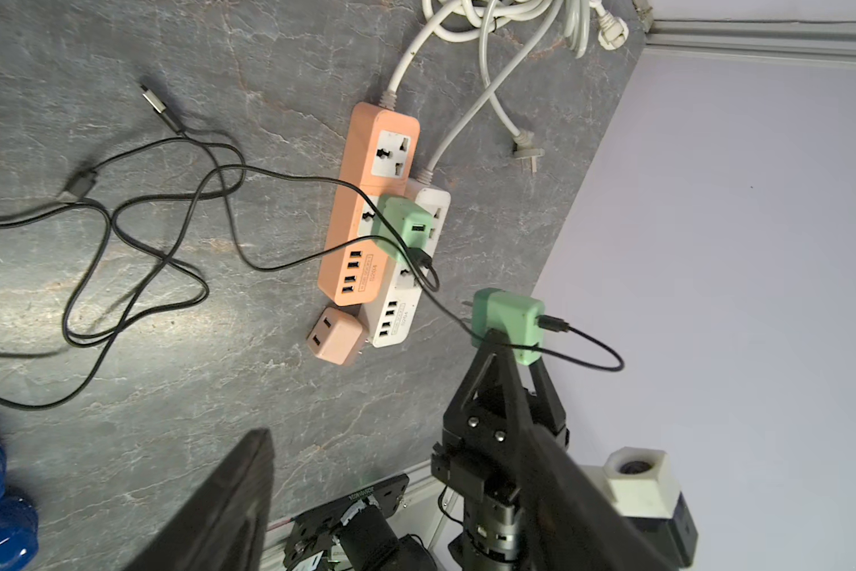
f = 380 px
**The orange power strip @ (381, 139) closer than 55 cm to the fingertips?**
Yep

**Quick check: fingertips to the white power strip @ (385, 314), along the approach axis, how far, in centimetres?**
24.0 cm more.

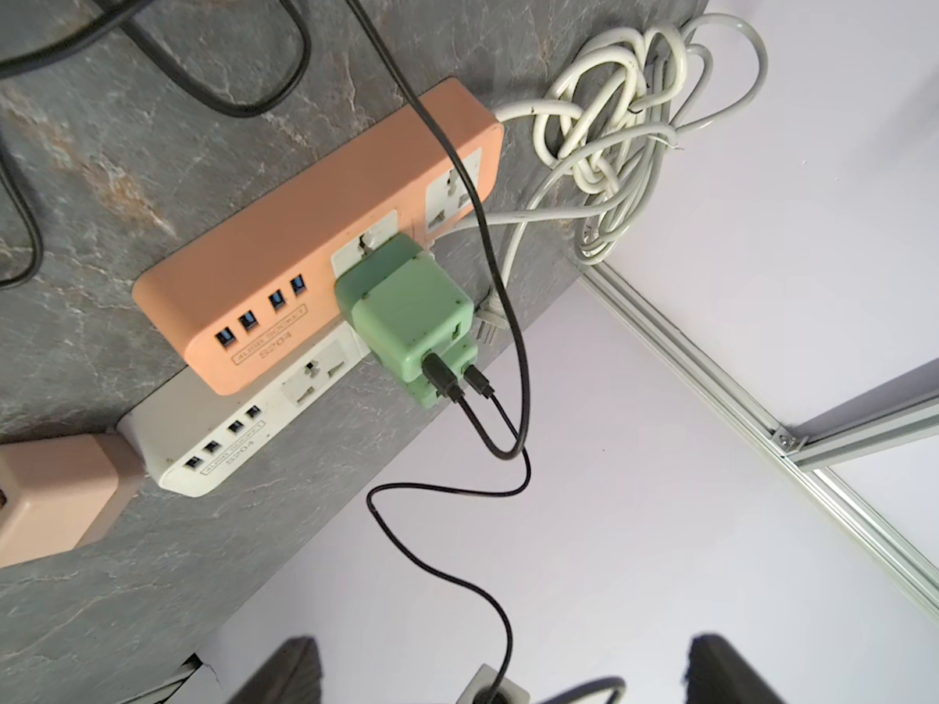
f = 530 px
**The green adapter closer than 8 cm to the fingertips?**
Nope

**Quick check: fingertips to the white power strip, along the approach axis, how far, in centimetres?**
12.9 cm more.

